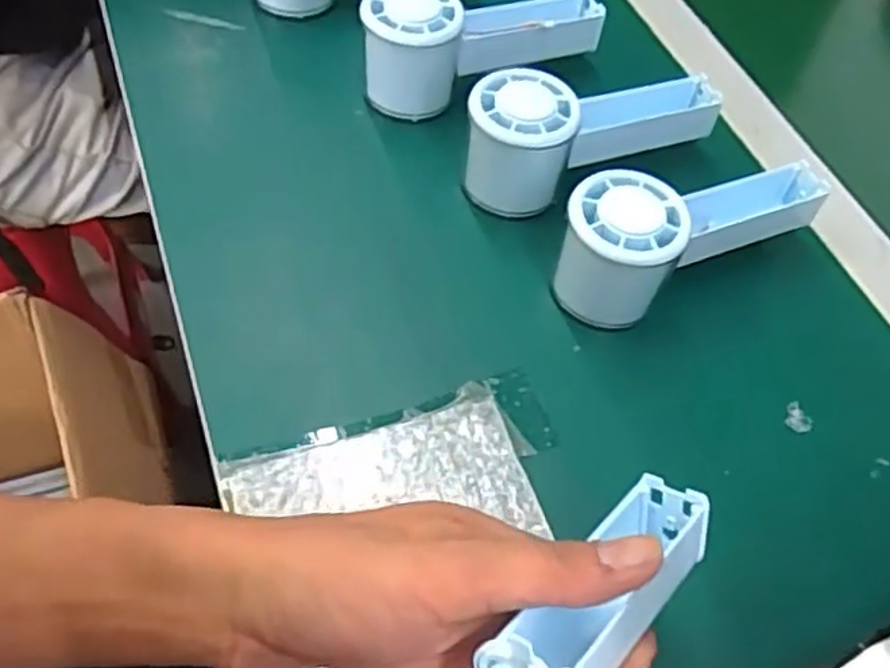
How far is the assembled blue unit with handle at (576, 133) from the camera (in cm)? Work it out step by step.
Endpoints: (467, 115), (714, 128)
Physical size ≈ 13.7 cm
Size in the image = √((714 - 467)² + (128 - 115)²) = 247 px
Focal length ≈ 790 px
Distance from the camera = focal length · physical size / size in the image = 790 · 13.7 / 247 = 43.8 cm
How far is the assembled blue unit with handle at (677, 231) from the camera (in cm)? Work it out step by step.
Endpoints: (555, 302), (801, 162)
Physical size ≈ 14.5 cm
Size in the image = √((801 - 555)² + (302 - 162)²) = 283 px
Distance from the camera = focal length · physical size / size in the image = 790 · 14.5 / 283 = 40.5 cm
